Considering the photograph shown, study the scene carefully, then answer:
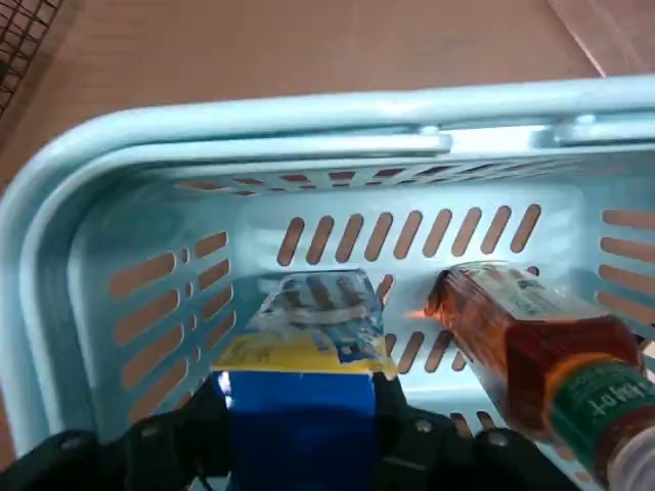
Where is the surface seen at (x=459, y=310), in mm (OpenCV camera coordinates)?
(83, 39, 256)

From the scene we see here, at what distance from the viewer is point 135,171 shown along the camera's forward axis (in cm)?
12.3

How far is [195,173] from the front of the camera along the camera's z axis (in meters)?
0.130

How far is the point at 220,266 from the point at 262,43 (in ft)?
0.517

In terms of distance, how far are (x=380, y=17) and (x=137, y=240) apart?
0.221 meters

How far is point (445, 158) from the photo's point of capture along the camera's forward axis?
126mm

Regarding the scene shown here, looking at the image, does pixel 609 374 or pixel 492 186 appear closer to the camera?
pixel 609 374

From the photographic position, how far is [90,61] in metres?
0.278

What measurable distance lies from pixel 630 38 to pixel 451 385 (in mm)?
280

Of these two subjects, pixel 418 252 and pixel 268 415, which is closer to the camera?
pixel 268 415

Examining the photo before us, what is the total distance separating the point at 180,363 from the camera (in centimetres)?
20.7

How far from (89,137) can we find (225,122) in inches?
1.52

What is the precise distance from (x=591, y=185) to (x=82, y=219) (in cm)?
29.9

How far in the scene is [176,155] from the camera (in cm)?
11.6

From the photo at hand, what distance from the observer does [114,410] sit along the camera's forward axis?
0.153 metres

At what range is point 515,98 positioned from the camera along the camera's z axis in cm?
11.0

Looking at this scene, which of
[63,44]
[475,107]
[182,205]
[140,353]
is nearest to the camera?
[475,107]

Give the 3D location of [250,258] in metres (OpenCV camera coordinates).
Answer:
(-0.060, 0.006, 0.296)

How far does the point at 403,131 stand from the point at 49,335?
128mm

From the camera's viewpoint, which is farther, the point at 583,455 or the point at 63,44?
the point at 63,44

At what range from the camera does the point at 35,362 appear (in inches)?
4.89

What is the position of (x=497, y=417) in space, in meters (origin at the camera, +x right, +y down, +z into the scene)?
(0.123, 0.124, 0.288)

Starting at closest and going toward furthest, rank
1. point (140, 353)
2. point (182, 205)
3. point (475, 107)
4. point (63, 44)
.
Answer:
point (475, 107), point (140, 353), point (182, 205), point (63, 44)
